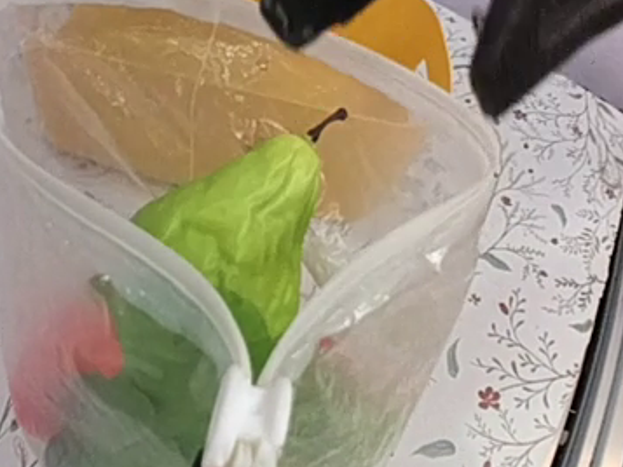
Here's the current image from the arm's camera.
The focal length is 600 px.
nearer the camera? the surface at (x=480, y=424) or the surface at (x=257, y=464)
The surface at (x=257, y=464)

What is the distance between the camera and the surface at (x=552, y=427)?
38.6 centimetres

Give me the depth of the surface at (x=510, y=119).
60.0 centimetres

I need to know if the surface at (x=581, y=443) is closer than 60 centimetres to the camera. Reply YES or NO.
YES

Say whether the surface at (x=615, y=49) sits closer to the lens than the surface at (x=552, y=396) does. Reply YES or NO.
NO

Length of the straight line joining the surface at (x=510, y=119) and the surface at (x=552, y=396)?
31.0 centimetres

